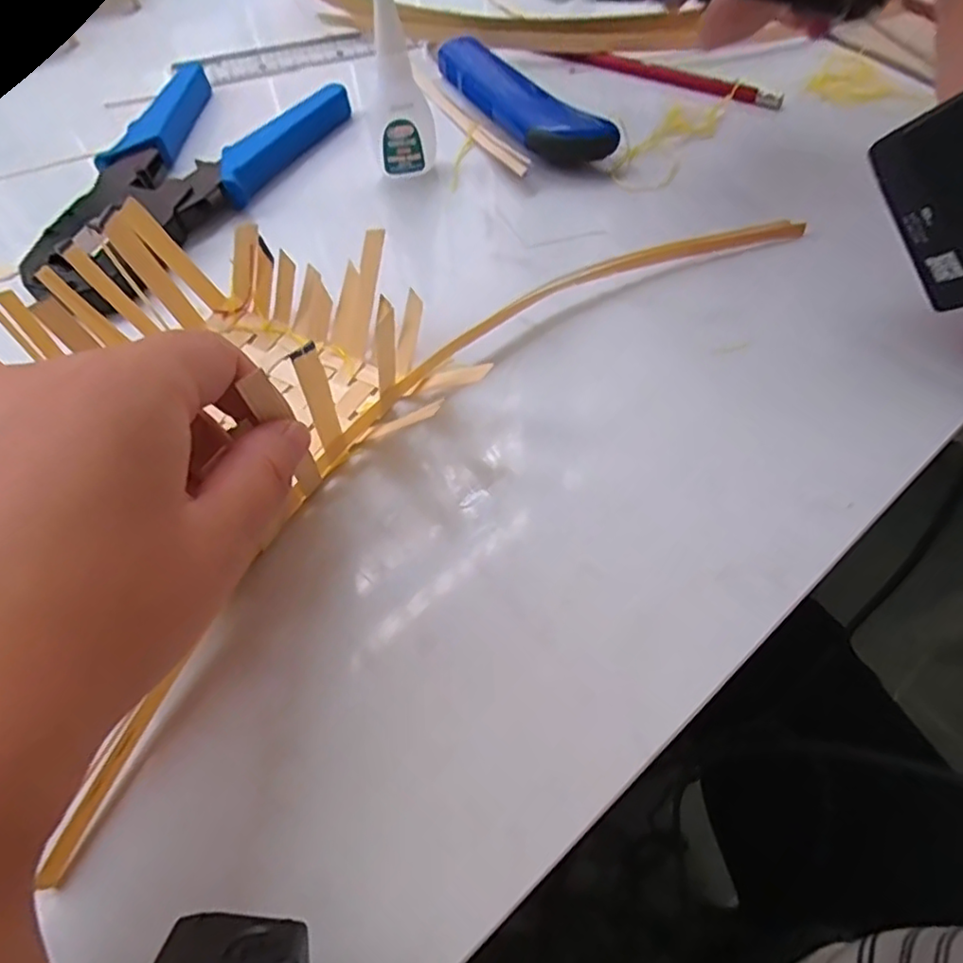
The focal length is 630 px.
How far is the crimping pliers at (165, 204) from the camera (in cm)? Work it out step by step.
Edges: (81, 296), (339, 82)
Actual size across the line of sight ≈ 16.9 cm
Size in the image = √((339 − 81)² + (296 − 82)²) = 335 px
Distance from the camera = focal length × actual size ÷ size in the image = 630 × 16.9 ÷ 335 = 31.8 cm
